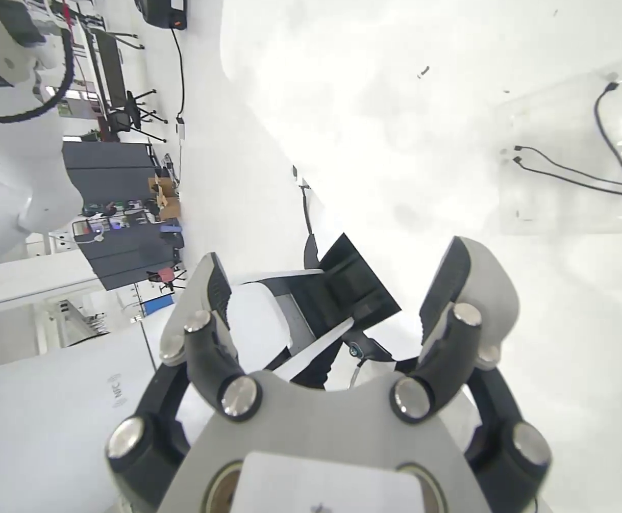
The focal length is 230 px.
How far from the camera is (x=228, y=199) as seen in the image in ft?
8.05

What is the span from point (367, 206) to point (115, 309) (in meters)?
6.06

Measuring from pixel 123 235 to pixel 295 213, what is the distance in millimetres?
3824

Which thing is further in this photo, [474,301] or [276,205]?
[276,205]

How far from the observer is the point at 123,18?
10.189 feet

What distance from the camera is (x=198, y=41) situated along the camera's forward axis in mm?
1946

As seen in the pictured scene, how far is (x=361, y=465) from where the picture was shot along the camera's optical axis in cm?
5.3

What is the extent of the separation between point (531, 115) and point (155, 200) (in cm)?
486.7

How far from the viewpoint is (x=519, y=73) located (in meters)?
0.15

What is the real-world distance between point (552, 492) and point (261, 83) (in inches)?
25.88

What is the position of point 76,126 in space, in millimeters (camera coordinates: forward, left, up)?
(3884, 3826, 2174)

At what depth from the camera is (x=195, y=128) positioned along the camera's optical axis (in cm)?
263.6

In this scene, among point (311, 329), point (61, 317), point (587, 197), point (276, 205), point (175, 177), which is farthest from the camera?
point (61, 317)

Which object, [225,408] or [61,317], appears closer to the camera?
[225,408]

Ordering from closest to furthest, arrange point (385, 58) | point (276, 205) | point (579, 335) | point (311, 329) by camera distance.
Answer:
1. point (579, 335)
2. point (385, 58)
3. point (311, 329)
4. point (276, 205)

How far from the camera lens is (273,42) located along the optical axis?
0.34 metres

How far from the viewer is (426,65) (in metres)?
0.19

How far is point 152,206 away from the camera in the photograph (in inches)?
159.54

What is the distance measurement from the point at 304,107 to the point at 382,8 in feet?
0.50

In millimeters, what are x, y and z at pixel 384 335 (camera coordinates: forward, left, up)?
(767, -250, -259)

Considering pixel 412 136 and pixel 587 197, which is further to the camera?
pixel 412 136

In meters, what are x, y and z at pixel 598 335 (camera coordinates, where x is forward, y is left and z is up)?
(0.160, -0.219, -0.059)

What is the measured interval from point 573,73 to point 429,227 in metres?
0.15
